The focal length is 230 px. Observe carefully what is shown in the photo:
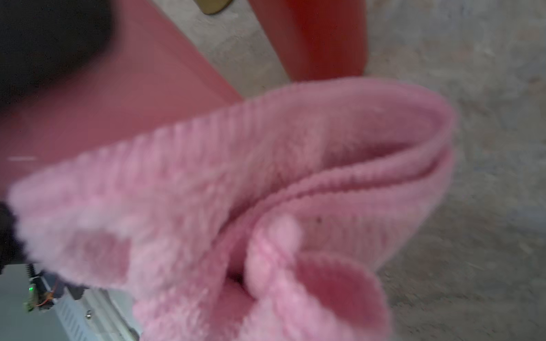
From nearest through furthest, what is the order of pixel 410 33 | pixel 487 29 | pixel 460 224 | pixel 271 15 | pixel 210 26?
pixel 271 15 → pixel 460 224 → pixel 487 29 → pixel 410 33 → pixel 210 26

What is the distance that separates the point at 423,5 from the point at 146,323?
0.270 meters

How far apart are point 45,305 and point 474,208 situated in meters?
0.551

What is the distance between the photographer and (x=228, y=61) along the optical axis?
0.290 metres

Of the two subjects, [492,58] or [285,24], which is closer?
[285,24]

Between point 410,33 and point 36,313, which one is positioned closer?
point 410,33

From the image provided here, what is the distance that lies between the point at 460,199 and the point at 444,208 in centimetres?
1.0

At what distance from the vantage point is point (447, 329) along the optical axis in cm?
15.4

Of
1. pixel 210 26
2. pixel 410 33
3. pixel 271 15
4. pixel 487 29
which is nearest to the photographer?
pixel 271 15

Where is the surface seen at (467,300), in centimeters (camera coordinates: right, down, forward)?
(11.7, 7.4, 15.5)

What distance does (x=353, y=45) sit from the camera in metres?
0.181

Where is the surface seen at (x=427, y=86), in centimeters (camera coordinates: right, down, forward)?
(11.4, -5.8, 19.4)

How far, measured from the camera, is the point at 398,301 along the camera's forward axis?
0.167 m

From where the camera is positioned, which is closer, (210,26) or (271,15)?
(271,15)

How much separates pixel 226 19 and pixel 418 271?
1.080ft

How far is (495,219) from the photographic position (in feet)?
0.526

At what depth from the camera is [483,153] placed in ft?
0.561

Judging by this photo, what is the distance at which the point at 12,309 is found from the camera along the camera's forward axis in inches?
14.77

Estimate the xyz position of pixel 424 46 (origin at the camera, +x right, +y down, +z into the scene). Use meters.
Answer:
(0.116, -0.089, 0.203)

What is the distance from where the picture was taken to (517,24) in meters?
0.183

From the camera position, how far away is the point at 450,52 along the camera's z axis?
195 mm

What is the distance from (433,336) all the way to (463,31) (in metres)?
0.200

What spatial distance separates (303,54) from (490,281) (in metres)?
0.177
